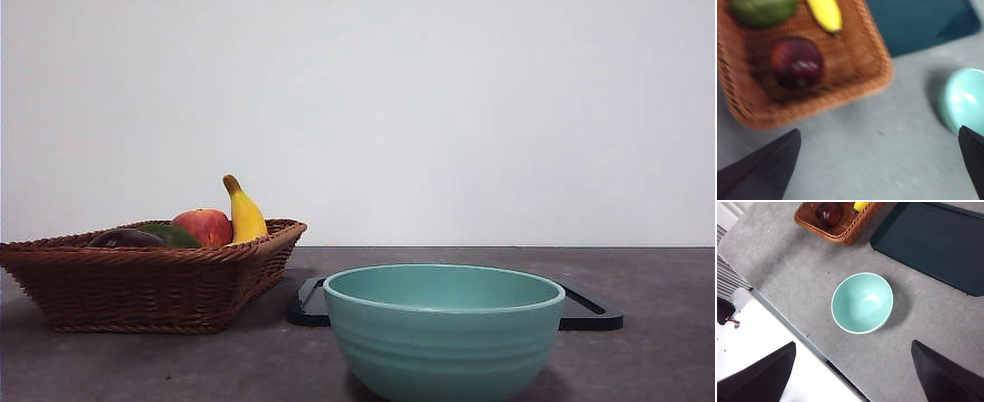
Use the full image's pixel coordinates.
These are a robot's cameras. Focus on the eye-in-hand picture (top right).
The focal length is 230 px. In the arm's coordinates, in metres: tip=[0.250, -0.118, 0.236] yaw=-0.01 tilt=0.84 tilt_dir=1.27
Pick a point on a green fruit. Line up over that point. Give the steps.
Green fruit: pixel (763, 3)
Going straight down, the gripper lands at: (833, 165)
Offset right in the image ~ -0.110 m
Offset up in the image ~ 0.182 m
Image right, in the arm's axes = (cos(yaw), sin(yaw)) = (cos(-0.01), sin(-0.01)) = (1.000, -0.010)
Image up, in the arm's axes = (-sin(yaw), cos(yaw)) = (0.010, 1.000)
Move = offset right * image right + offset up * image up = -0.110 * (1.000, -0.010) + 0.182 * (0.010, 1.000) = (-0.108, 0.183) m
Target = tip + move = (0.250, -0.118) + (-0.108, 0.183) = (0.142, 0.065) m
Distance to move = sqrt((-0.108)**2 + 0.183**2) = 0.212 m
Lined up before the move (within 0.02 m)? 0.212 >= 0.02, so no
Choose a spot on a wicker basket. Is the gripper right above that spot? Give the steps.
Wicker basket: pixel (867, 80)
Going straight down, the gripper lands at: (833, 165)
Offset right in the image ~ 0.030 m
Offset up in the image ~ 0.102 m
Image right, in the arm's axes = (cos(yaw), sin(yaw)) = (cos(-0.01), sin(-0.01)) = (1.000, -0.010)
Image up, in the arm's axes = (-sin(yaw), cos(yaw)) = (0.010, 1.000)
Move = offset right * image right + offset up * image up = 0.030 * (1.000, -0.010) + 0.102 * (0.010, 1.000) = (0.031, 0.102) m
Target = tip + move = (0.250, -0.118) + (0.031, 0.102) = (0.281, -0.016) m
Distance to move = sqrt(0.031**2 + 0.102**2) = 0.107 m
Lined up (within 0.02 m)? 0.107 >= 0.02, so no
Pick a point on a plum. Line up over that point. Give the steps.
Plum: pixel (796, 62)
Going straight down, the gripper lands at: (833, 165)
Offset right in the image ~ -0.060 m
Offset up in the image ~ 0.107 m
Image right, in the arm's axes = (cos(yaw), sin(yaw)) = (cos(-0.01), sin(-0.01)) = (1.000, -0.010)
Image up, in the arm's axes = (-sin(yaw), cos(yaw)) = (0.010, 1.000)
Move = offset right * image right + offset up * image up = -0.060 * (1.000, -0.010) + 0.107 * (0.010, 1.000) = (-0.059, 0.108) m
Target = tip + move = (0.250, -0.118) + (-0.059, 0.108) = (0.191, -0.010) m
Distance to move = sqrt((-0.059)**2 + 0.108**2) = 0.123 m
Lined up before the move (within 0.02 m)? 0.123 >= 0.02, so no
